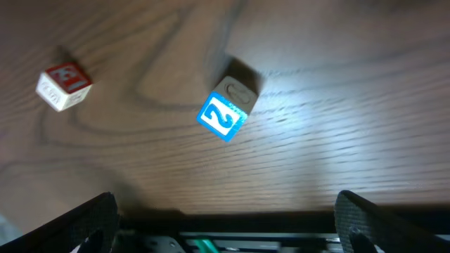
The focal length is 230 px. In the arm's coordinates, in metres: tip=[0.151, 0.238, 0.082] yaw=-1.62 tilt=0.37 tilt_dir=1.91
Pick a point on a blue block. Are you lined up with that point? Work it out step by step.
Blue block: pixel (222, 118)
Spot straight below the gripper: (268, 105)
Gap right in the picture ≈ -0.026 m
Gap up in the picture ≈ 0.001 m
Picture right, in the arm's axes = (cos(yaw), sin(yaw)) = (cos(-1.62), sin(-1.62)) = (-0.049, -0.999)
Picture up, in the arm's axes = (-sin(yaw), cos(yaw)) = (0.999, -0.049)
Move = gap right × picture right + gap up × picture up = -0.026 × (-0.049, -0.999) + 0.001 × (0.999, -0.049) = (0.002, 0.026) m
Goal = tip + move = (0.151, 0.238) + (0.002, 0.026) = (0.153, 0.264) m
Length of the move = √(0.002² + 0.026²) = 0.026 m
Lined up (within 0.02 m)? 0.026 ≥ 0.02, so no
